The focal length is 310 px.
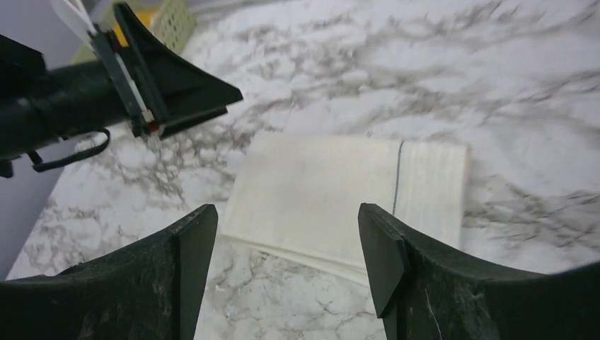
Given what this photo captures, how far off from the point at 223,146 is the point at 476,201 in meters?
0.37

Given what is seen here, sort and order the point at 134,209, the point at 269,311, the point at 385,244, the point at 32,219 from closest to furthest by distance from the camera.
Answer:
the point at 385,244, the point at 269,311, the point at 134,209, the point at 32,219

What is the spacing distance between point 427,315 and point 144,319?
0.234 ft

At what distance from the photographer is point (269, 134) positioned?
477 mm

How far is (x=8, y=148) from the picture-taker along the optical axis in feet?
0.75

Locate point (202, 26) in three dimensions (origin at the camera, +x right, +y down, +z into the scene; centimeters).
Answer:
(-21.8, -31.8, 66.7)

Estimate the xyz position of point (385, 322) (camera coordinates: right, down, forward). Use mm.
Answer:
(30, 54, 109)

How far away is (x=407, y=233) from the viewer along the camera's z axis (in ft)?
0.33

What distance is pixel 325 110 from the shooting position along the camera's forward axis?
0.46 m

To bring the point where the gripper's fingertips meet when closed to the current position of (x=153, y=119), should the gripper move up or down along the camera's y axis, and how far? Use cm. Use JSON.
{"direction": "up", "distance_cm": 6.2}

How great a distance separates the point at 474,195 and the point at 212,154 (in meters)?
0.38

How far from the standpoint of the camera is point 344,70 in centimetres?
47.0

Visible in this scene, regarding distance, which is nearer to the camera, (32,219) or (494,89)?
(494,89)

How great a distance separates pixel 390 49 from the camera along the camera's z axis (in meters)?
0.45

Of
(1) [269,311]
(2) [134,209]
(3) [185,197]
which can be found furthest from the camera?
(2) [134,209]

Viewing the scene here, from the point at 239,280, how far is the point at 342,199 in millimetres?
171

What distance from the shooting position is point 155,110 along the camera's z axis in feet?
0.81

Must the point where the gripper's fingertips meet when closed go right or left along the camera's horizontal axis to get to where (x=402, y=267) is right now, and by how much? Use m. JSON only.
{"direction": "right", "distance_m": 0.036}

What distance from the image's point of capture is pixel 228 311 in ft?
1.28

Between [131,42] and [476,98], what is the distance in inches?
14.77

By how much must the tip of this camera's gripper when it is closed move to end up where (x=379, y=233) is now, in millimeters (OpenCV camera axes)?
(36, 5, -34)

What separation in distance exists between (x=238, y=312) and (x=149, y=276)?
34.0 centimetres

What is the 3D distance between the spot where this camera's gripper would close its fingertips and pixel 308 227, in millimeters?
250

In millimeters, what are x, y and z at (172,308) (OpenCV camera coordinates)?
(-41, 43, 95)

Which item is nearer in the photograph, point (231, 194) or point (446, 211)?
point (446, 211)

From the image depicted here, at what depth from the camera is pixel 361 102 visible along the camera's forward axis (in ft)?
1.43

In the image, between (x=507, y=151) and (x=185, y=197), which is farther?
(x=185, y=197)
